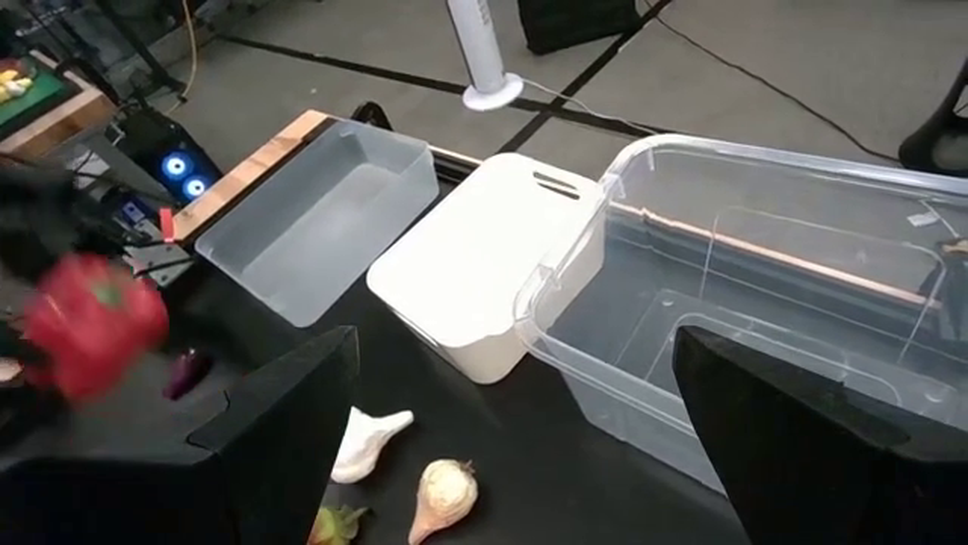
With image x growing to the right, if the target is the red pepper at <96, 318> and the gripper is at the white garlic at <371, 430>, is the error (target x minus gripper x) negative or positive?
negative
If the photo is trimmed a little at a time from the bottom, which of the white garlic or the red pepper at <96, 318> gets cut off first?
the white garlic
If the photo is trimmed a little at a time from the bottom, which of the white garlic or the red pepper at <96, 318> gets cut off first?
the white garlic
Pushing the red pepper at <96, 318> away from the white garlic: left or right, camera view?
left
